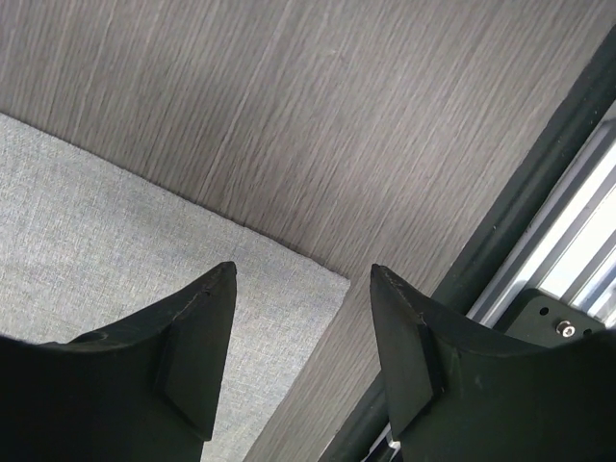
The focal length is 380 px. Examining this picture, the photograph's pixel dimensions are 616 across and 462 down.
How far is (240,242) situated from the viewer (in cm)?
21.6

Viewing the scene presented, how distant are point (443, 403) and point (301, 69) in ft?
0.55

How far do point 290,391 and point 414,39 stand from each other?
225 mm

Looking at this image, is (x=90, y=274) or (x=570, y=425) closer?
(x=570, y=425)

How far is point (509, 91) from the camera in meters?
0.20

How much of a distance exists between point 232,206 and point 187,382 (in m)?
0.13

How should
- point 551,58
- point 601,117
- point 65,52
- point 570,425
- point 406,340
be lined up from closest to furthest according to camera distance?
point 570,425 < point 406,340 < point 65,52 < point 551,58 < point 601,117

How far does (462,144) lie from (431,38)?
0.192 ft

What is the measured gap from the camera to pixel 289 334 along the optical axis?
23.9 cm

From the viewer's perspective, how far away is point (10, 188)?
0.20 m

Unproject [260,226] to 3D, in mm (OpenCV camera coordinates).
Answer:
(-28, -2, 214)

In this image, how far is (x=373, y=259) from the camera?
0.745 ft

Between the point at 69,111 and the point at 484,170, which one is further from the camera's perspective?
the point at 484,170

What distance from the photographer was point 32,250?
8.11 inches

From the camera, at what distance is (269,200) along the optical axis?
210 mm

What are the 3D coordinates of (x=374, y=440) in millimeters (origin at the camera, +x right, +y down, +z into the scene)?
(51, 164, 293)

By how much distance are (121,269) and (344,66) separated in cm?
16.5

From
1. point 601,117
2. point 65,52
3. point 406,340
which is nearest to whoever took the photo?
point 406,340

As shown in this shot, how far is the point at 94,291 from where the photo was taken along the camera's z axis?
0.22m

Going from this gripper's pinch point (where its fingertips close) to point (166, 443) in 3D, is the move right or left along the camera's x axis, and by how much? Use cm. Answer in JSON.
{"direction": "left", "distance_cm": 2.8}

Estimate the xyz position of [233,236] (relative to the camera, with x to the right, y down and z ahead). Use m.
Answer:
(-0.043, 0.003, 0.214)

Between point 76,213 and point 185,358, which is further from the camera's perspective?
point 76,213

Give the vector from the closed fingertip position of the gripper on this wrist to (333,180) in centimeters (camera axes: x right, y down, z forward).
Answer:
(1.6, -4.6, 6.0)

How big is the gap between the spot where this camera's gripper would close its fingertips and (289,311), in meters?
0.09

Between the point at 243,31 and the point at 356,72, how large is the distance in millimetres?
59

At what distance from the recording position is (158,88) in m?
0.19

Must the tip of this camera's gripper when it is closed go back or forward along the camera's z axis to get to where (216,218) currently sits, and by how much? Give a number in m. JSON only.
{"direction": "forward", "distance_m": 0.060}
